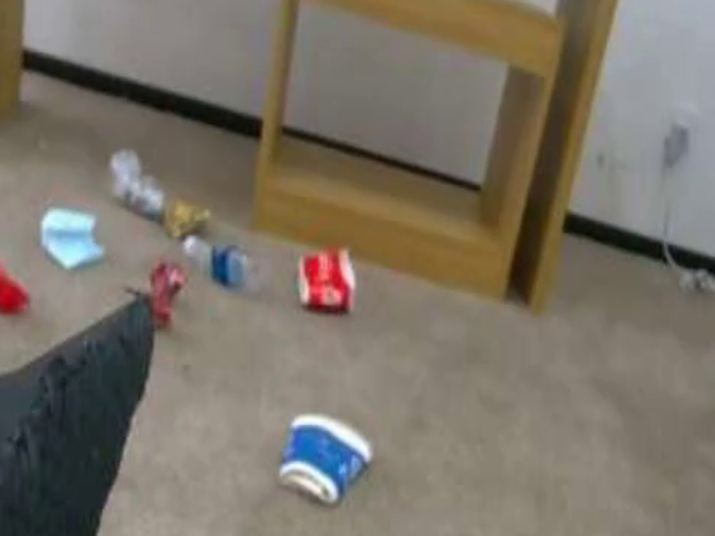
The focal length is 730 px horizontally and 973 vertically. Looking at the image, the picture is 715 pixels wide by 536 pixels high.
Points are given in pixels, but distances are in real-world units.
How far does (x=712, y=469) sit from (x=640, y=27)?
1.202 m

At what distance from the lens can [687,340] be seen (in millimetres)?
1740

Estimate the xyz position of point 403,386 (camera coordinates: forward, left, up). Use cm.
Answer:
(120.3, -7.6, -15.1)

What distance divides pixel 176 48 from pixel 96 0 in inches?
9.32

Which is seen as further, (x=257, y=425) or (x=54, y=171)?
(x=54, y=171)

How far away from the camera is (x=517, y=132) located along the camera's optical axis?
5.463ft

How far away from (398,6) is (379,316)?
485mm

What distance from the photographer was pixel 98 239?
1.368 metres

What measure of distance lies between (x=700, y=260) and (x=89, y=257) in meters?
1.863

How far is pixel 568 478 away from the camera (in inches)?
43.27

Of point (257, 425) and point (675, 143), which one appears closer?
point (257, 425)

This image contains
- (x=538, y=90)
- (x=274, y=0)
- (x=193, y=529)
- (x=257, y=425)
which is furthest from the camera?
(x=274, y=0)

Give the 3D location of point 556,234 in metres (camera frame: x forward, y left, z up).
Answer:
(1.597, -0.444, 0.055)

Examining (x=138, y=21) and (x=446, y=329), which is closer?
(x=446, y=329)

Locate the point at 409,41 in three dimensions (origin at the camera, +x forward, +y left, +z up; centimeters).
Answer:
(211.7, -14.9, 49.2)

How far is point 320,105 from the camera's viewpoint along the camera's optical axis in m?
2.165

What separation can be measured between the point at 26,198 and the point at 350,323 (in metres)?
0.663

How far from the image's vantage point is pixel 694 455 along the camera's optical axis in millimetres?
1266

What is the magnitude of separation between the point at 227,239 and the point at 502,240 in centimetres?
60.2

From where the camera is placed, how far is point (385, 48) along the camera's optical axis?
2124 millimetres

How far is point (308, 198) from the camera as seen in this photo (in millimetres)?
1572

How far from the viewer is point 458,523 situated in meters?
0.946

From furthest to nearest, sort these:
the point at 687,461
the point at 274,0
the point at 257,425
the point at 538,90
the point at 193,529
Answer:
the point at 274,0 → the point at 538,90 → the point at 687,461 → the point at 257,425 → the point at 193,529
